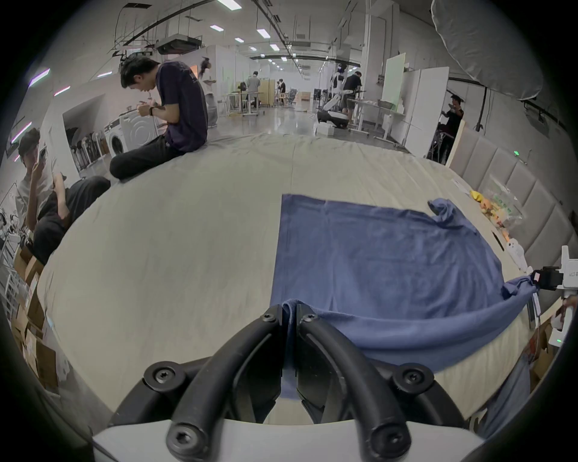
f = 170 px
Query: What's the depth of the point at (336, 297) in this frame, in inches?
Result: About 8.9 inches from the camera.
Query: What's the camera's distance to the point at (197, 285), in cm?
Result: It's 22.7 centimetres away.
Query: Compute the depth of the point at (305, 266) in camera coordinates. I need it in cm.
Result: Its depth is about 26.3 centimetres.
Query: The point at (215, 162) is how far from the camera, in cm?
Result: That's 54.5 centimetres.
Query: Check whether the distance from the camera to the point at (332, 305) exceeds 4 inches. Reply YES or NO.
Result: YES
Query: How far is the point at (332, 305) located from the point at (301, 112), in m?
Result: Around 5.772 metres.
